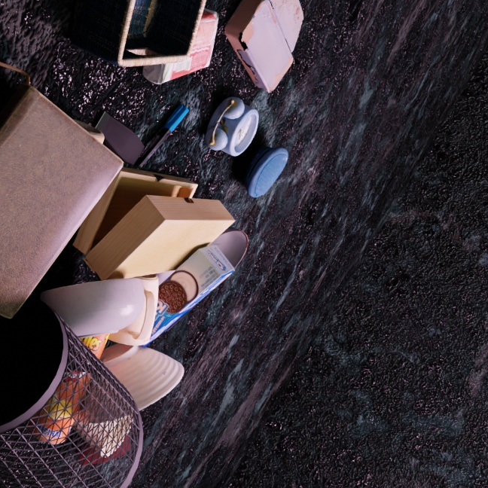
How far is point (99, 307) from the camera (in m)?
0.863
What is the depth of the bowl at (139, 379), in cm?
105.6
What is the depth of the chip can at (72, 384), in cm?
101.3
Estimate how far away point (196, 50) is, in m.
0.858
